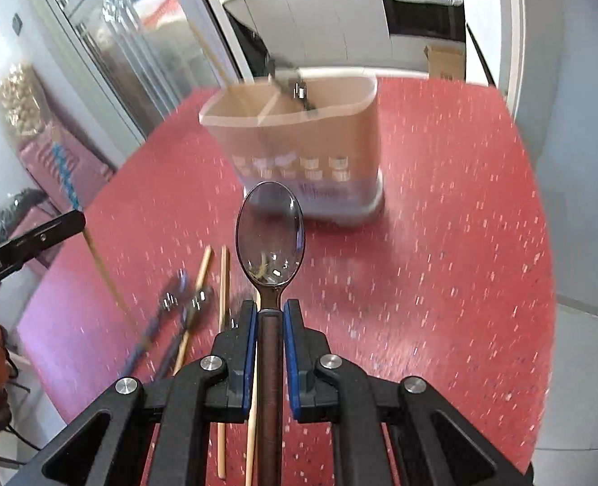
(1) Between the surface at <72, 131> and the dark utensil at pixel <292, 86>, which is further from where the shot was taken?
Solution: Looks like the surface at <72, 131>.
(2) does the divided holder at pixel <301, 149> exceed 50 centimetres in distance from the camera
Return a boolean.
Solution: false
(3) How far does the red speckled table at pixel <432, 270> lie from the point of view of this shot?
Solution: Close to 23.2 centimetres.
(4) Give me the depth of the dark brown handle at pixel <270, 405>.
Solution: About 9.1 centimetres.
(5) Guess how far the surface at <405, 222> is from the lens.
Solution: Roughly 26.7 centimetres.
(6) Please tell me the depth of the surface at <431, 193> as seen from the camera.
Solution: It's 27.9 centimetres away.
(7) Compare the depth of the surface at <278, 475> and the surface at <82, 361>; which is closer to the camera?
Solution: The surface at <278, 475> is in front.
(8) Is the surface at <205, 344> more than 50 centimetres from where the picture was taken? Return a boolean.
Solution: false
